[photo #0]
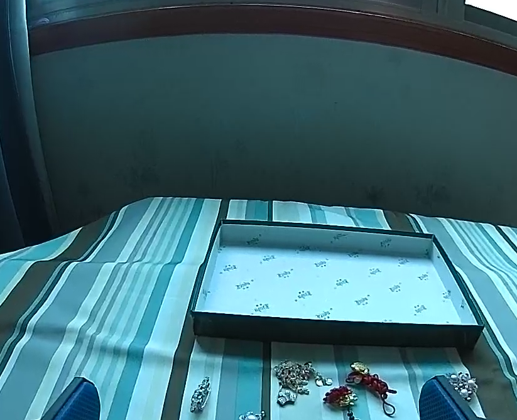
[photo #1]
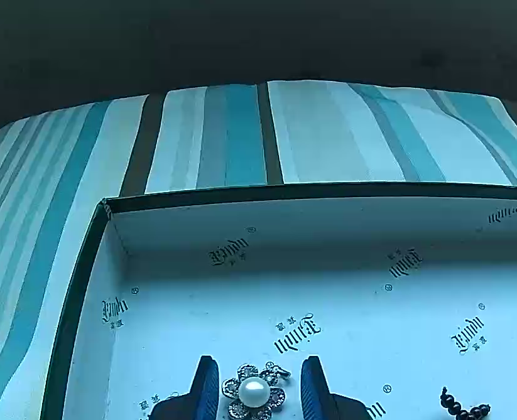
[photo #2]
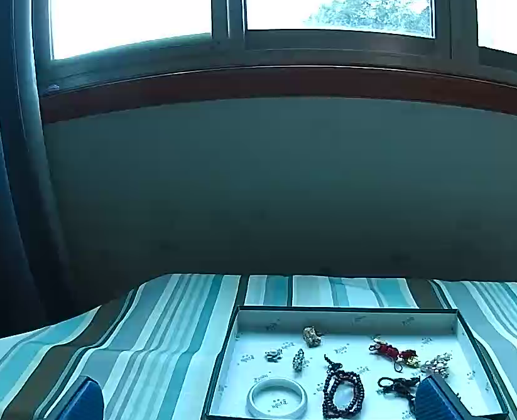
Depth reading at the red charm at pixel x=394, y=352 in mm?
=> around 456 mm
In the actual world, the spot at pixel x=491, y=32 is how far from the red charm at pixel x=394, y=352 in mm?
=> around 956 mm
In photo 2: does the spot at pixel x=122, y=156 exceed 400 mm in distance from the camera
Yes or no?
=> yes
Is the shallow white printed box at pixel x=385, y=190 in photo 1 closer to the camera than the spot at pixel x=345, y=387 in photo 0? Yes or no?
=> yes
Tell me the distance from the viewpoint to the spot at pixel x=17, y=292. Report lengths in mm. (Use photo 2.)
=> around 775 mm
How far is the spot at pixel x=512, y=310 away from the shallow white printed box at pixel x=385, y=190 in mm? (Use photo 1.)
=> around 80 mm
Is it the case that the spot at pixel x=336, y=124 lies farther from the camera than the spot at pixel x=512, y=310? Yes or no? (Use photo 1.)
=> yes
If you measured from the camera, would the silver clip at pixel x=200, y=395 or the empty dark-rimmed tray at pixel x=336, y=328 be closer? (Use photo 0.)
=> the silver clip
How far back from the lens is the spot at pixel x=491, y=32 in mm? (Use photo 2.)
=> around 876 mm
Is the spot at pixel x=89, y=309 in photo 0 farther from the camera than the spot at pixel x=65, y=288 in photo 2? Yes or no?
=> no
